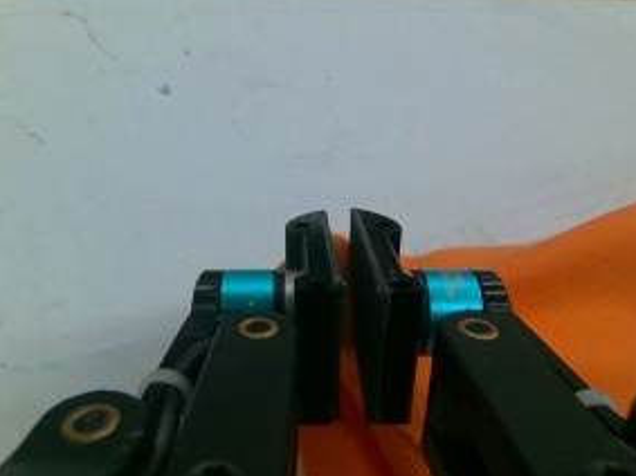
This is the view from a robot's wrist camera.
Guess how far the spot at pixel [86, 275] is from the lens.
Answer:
14.5 cm.
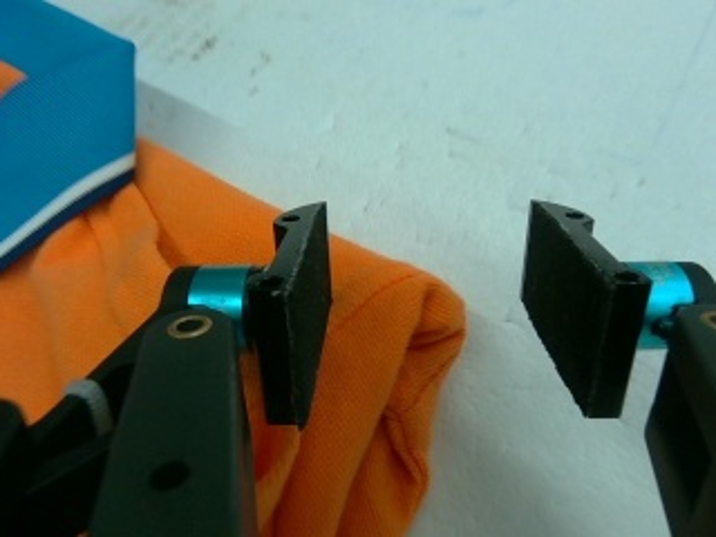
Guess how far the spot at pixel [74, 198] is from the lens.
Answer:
17.2 cm.
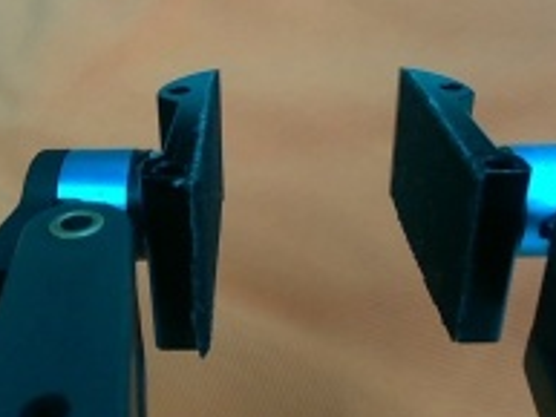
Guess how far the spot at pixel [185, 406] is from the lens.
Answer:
15.2 cm.
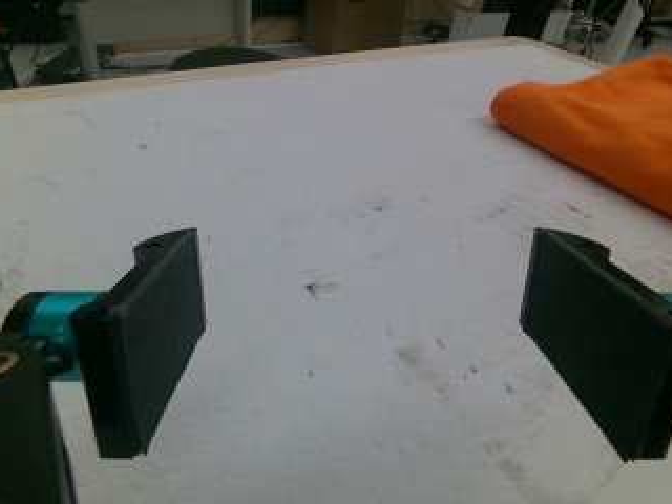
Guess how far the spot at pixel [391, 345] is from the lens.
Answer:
18.3 cm.
